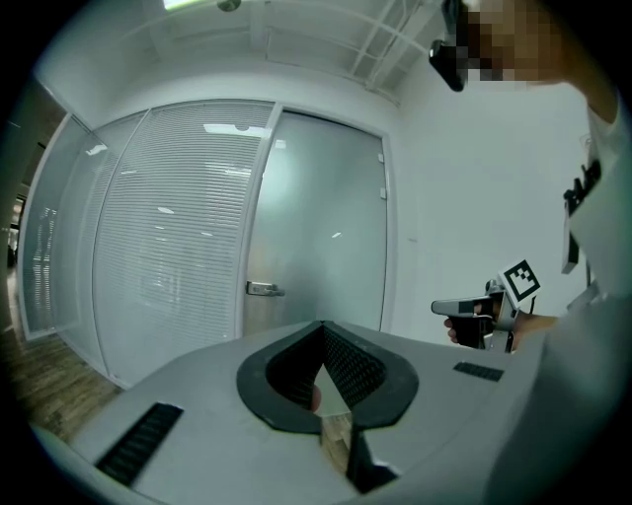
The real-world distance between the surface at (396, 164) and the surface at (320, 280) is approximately 1046mm.
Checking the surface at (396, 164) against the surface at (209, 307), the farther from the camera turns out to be the surface at (396, 164).
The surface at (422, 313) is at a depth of 818mm.
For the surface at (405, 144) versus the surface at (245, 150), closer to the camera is the surface at (245, 150).
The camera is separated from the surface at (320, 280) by 845mm.
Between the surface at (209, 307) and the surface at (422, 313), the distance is 1267mm.
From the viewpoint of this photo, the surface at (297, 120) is 858mm away.
